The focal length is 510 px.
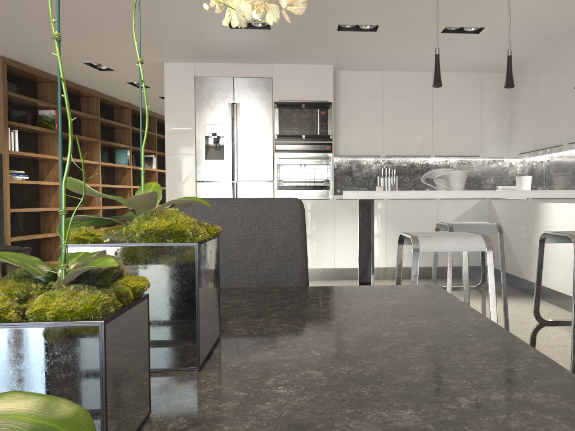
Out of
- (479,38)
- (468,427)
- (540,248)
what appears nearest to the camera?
(468,427)

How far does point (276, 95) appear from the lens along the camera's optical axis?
5.92m

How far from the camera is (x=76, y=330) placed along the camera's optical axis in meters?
0.39

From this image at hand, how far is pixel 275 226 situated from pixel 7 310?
107cm

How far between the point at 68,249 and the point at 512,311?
165 inches

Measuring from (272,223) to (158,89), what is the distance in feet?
21.2

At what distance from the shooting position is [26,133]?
6.64 meters

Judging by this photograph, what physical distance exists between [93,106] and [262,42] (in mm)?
3617

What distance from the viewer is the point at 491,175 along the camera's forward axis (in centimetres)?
644

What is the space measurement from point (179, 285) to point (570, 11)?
455cm

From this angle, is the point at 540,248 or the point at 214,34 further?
the point at 214,34

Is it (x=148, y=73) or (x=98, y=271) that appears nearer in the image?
(x=98, y=271)

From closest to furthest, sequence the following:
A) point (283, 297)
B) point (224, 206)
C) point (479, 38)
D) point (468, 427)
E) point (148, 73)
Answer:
point (468, 427) < point (283, 297) < point (224, 206) < point (479, 38) < point (148, 73)

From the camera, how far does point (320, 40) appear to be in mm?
4980

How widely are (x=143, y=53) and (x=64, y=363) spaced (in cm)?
570

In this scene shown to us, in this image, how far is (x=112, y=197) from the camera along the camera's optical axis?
0.66m

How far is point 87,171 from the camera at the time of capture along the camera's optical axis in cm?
775

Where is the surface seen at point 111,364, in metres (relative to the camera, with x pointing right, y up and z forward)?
(-0.13, -0.11, 0.40)

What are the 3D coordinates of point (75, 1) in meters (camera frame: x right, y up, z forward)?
(-1.63, 1.66, 4.19)

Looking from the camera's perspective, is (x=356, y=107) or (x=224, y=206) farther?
(x=356, y=107)

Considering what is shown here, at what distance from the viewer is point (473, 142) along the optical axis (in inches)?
241

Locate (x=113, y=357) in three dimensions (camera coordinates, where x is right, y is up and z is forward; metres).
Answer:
(-0.13, -0.11, 0.41)

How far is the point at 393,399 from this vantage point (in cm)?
51
